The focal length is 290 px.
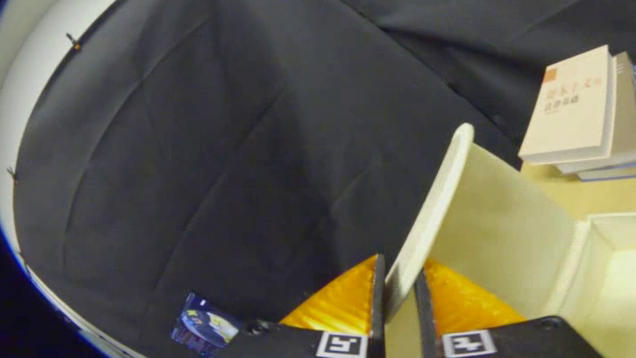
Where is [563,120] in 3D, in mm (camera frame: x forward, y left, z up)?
(347, -415, 101)

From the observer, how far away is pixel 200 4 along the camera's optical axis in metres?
0.784

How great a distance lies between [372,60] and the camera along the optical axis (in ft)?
2.649

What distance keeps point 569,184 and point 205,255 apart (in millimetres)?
948

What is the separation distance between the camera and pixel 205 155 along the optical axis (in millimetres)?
801

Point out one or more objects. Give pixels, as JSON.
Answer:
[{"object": "small blue card", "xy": [203, 324]}]

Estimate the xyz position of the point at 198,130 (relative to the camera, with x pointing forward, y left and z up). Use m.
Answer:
(0.797, 0.370, 0.143)

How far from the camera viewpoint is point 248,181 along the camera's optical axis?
0.815 m

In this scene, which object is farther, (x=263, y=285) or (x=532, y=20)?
(x=263, y=285)

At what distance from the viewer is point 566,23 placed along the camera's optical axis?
0.393 meters

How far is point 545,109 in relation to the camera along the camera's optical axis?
1.334 feet

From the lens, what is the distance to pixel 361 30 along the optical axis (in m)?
0.800

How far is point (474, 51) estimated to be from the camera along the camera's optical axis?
67.1cm

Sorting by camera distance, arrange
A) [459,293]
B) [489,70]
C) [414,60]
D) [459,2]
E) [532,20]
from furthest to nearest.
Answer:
1. [414,60]
2. [489,70]
3. [459,2]
4. [532,20]
5. [459,293]

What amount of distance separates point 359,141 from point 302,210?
0.930 ft

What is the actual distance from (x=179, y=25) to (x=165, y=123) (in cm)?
39.4

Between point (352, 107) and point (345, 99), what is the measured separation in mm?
38
